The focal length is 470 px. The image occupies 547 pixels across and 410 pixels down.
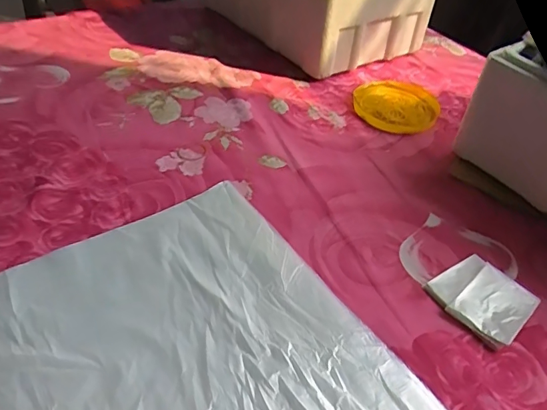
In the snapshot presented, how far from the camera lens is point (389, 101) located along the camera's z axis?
0.760m

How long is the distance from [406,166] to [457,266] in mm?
181

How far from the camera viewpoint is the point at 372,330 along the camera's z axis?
455 mm

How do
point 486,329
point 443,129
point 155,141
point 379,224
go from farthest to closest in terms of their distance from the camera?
point 443,129
point 155,141
point 379,224
point 486,329

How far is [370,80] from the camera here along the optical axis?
2.639 feet

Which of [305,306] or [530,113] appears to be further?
[530,113]

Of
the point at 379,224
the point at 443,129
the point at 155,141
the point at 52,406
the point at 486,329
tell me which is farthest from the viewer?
the point at 443,129

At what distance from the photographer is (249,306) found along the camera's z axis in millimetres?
467

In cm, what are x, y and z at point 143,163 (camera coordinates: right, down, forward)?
(-17.1, -5.4, 61.7)

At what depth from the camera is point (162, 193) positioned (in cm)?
57.9

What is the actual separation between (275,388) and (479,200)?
38.0 centimetres

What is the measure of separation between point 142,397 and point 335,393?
16.2 centimetres

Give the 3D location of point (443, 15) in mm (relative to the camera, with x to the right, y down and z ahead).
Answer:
(657, -732, 1810)

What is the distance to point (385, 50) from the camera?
2.778 ft

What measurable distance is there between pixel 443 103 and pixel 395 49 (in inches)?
6.08

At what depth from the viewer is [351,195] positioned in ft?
1.940

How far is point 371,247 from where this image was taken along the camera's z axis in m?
0.534

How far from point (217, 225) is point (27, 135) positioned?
316mm

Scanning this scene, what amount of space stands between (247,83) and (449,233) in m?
0.420

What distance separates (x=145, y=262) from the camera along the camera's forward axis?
1.608 feet

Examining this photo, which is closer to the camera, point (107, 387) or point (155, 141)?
point (107, 387)

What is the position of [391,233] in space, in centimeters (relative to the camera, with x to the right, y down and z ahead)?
(13.9, 3.3, 55.2)

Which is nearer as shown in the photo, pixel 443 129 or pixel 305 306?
pixel 305 306
